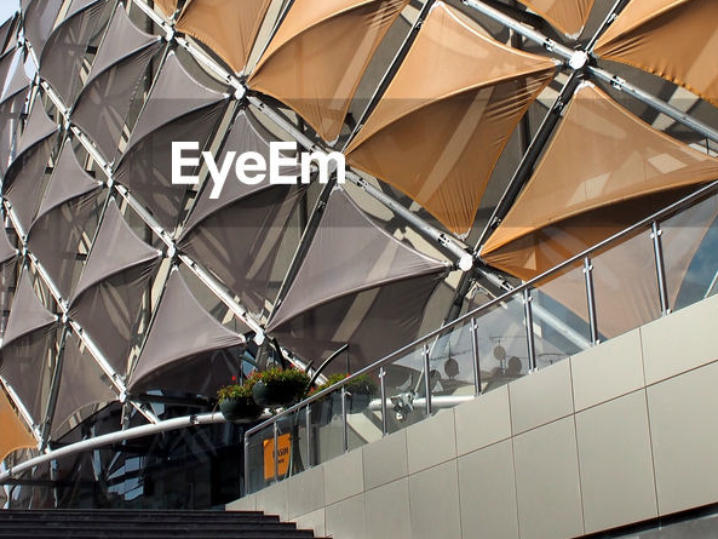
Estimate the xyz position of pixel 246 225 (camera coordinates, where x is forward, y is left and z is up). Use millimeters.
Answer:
(23877, 1939, 756)

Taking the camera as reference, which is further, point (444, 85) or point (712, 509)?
point (444, 85)

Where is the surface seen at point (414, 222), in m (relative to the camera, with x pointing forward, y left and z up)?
(20.85, -0.84, 0.71)

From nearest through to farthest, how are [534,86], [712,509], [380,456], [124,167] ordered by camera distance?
1. [712,509]
2. [380,456]
3. [534,86]
4. [124,167]

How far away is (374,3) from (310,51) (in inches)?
60.7

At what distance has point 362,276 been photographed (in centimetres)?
2085

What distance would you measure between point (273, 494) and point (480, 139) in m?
5.59

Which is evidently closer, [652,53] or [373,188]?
[652,53]

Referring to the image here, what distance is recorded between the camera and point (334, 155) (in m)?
22.3

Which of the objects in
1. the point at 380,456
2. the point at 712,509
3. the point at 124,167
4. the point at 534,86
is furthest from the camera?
the point at 124,167

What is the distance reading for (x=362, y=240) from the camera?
2114 centimetres

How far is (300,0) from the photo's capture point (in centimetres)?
2294

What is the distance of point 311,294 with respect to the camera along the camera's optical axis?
71.4 feet

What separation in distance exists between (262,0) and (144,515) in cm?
1088

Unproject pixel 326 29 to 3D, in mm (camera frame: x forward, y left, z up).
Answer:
(21942, 524, 3831)

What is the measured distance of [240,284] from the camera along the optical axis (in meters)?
24.0

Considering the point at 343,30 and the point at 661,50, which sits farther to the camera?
the point at 343,30

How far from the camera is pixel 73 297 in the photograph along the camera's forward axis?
92.5ft

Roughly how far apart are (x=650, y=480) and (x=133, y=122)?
18.4 m

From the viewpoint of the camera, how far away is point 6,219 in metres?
33.7

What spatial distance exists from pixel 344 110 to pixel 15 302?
12.5 metres

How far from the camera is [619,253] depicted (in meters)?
12.7

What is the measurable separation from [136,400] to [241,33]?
23.6 ft
